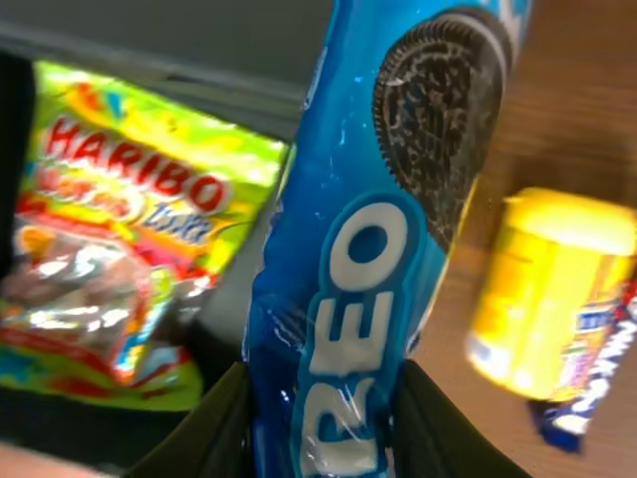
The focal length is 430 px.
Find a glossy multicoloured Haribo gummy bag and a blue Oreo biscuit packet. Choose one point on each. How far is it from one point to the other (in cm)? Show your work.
Glossy multicoloured Haribo gummy bag: at (149, 183), depth ≈ 23.1 cm
Blue Oreo biscuit packet: at (402, 104), depth ≈ 7.0 cm
Gap across the image ≈ 10.5 cm
Depth gap = 23.1 − 7.0 = 16.1 cm
Straight-line distance = √(gap across the image² + depth gap²) = √(10.5² + 16.1²) = 19.2 cm
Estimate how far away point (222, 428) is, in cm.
6.5
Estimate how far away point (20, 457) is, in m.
0.29
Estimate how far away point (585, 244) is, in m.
0.18
